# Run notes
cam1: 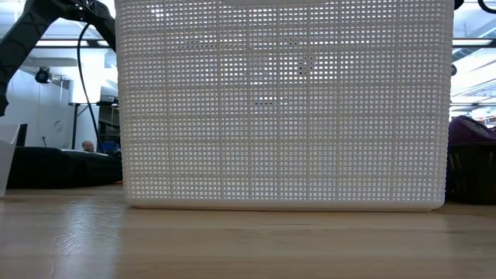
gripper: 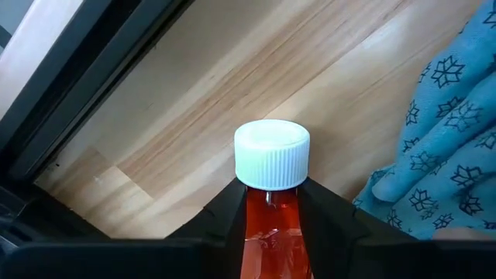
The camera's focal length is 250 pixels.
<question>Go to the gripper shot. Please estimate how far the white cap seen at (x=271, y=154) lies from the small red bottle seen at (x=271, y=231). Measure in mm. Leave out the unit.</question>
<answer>33</answer>
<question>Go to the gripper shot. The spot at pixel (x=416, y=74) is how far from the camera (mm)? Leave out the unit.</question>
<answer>101</answer>
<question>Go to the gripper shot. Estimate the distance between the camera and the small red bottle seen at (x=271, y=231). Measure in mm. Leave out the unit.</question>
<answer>98</answer>
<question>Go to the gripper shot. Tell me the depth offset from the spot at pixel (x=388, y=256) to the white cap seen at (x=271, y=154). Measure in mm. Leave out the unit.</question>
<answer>42</answer>
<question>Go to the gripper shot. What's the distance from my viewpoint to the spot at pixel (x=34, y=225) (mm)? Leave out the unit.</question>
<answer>131</answer>
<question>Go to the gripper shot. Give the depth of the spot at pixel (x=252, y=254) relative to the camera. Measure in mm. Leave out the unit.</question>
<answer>99</answer>
